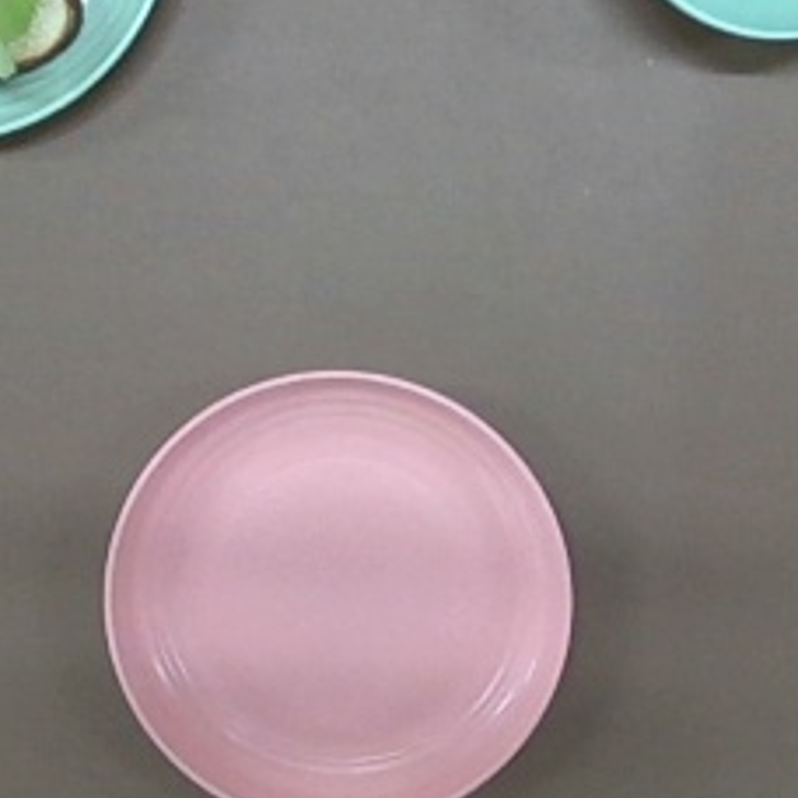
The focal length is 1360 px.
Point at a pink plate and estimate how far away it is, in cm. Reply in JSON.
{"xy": [337, 554], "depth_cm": 59.3}
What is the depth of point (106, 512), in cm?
59.9
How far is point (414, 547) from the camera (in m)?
0.591
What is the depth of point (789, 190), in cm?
58.1
